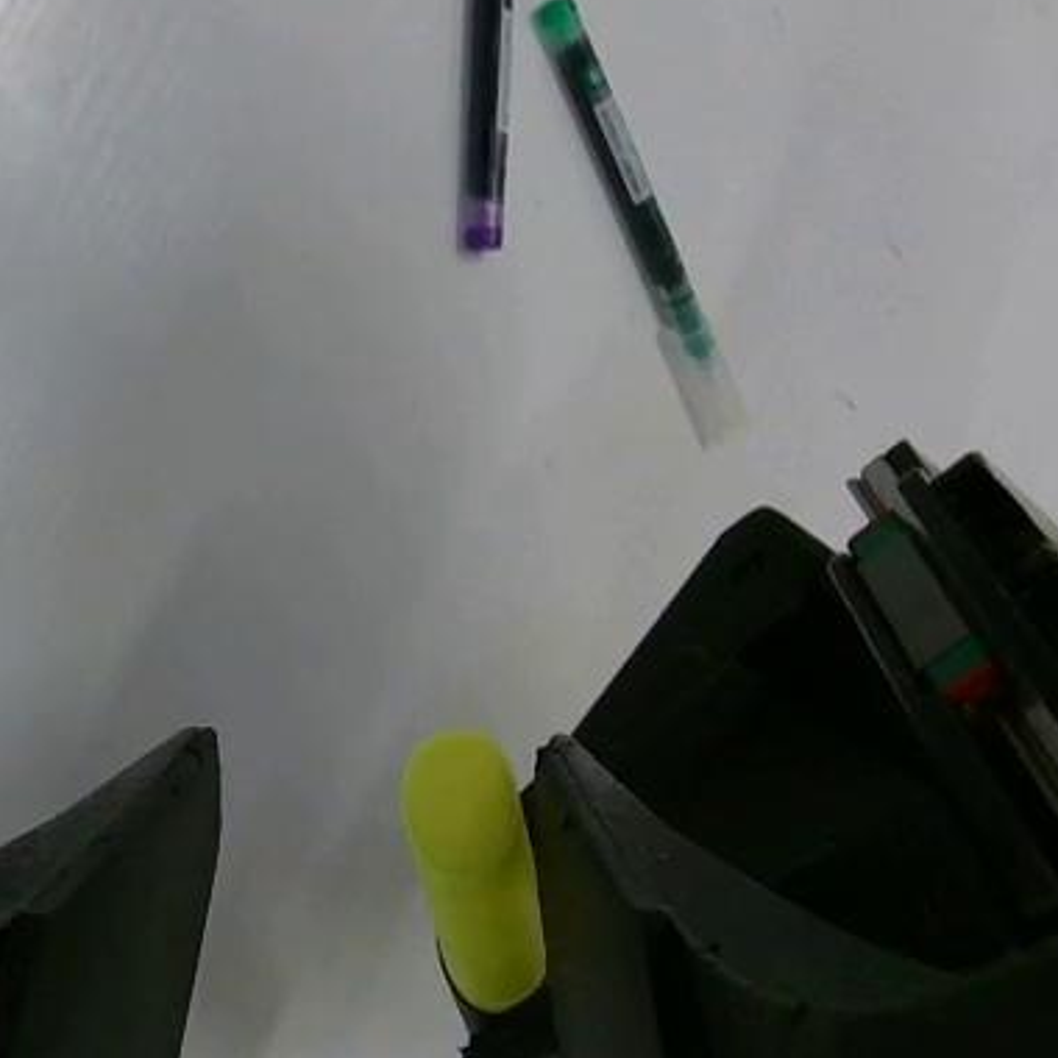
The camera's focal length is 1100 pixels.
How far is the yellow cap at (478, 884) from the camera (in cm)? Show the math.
True size: about 3.9 cm
Endpoints: (444, 734), (506, 1005)
Apparent size = sqrt((506 - 444)^2 + (1005 - 734)^2) = 278 px
Distance = focal length * true size / apparent size = 1100 * 3.9 / 278 = 15.4 cm
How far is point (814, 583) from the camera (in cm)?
14.8
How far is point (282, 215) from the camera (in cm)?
25.0
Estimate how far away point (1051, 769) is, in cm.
11.5
